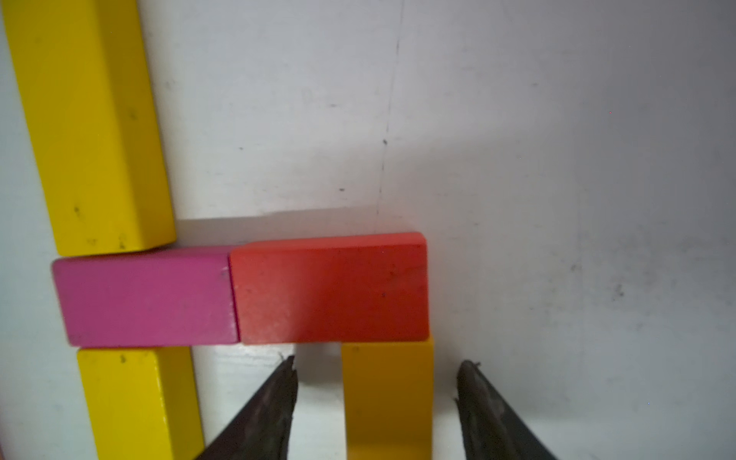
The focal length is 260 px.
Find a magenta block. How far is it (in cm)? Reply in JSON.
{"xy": [157, 298], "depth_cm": 8.3}
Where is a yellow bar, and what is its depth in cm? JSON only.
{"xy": [139, 382], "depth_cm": 8.9}
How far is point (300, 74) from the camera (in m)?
0.083
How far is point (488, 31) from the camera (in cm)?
8.1
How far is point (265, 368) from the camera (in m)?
0.102
